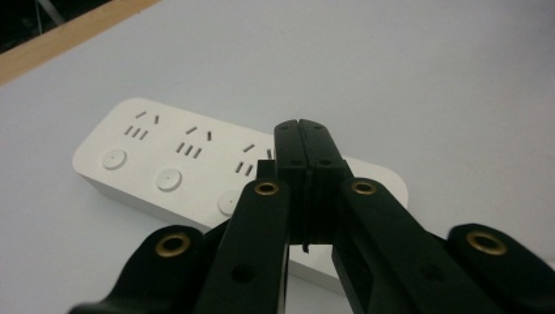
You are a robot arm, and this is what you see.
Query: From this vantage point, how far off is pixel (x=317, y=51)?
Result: 272mm
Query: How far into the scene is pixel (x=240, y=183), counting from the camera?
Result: 164mm
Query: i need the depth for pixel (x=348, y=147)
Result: 210mm
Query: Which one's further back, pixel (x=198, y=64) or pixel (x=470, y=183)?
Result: pixel (x=198, y=64)
